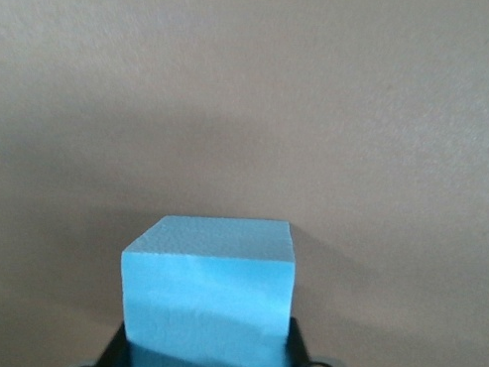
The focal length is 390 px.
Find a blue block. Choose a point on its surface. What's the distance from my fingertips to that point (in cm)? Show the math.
Where the fingertips would meet: pixel (210, 338), depth ≈ 16.4 cm
Blue block: pixel (209, 281), depth ≈ 13.1 cm
Ahead = object depth - fingertip depth = 13.1 - 16.4 = -3.3 cm
Right of the fingertips ≈ 0.2 cm
Down from the fingertips ≈ -3.2 cm
Straight-line distance = √(ahead² + right² + down²) = √((-3.3)² + 0.2² + (-3.2)²) = 4.6 cm
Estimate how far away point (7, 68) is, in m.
0.18
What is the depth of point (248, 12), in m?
0.17
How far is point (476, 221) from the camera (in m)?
0.17
